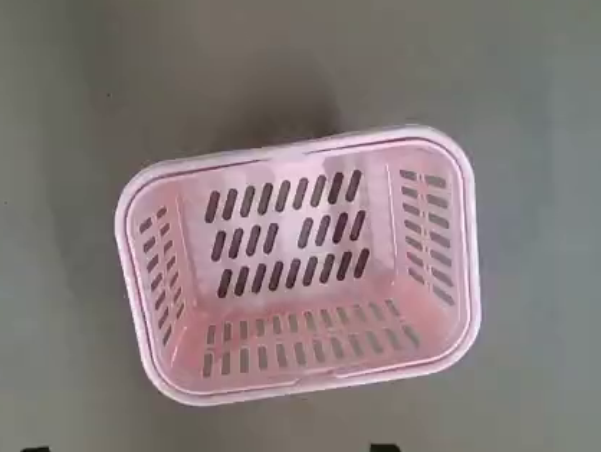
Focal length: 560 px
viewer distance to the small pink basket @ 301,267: 0.590 m
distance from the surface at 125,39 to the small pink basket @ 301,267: 0.287 m
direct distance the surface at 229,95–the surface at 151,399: 0.341 m
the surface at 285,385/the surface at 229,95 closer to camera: the surface at 285,385
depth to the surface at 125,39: 0.534 m
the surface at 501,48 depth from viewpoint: 0.568 m
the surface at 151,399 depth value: 0.604 m
